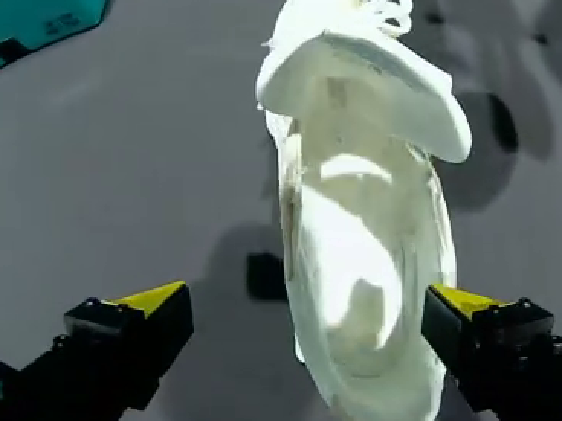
Seen from the camera, of pixel (480, 115) and pixel (139, 313) the further one is pixel (480, 115).
Pixel (535, 34) appears at a camera distance of 217 mm.
Looking through the camera, pixel (217, 52) is about 251 mm away.
Pixel (556, 73) appears at a camera distance of 212 mm.
Measured from the camera, pixel (159, 278) is 242 mm away.
Pixel (80, 214) is at a depth of 256 mm.
